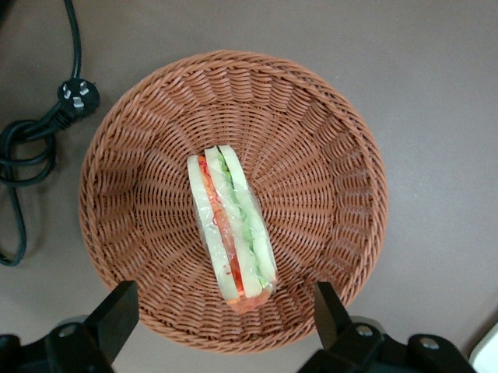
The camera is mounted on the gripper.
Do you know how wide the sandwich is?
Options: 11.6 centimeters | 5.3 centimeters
5.3 centimeters

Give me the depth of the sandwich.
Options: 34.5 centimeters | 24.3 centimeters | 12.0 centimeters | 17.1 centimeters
24.3 centimeters

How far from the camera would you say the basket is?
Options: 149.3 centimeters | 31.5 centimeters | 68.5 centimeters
31.5 centimeters

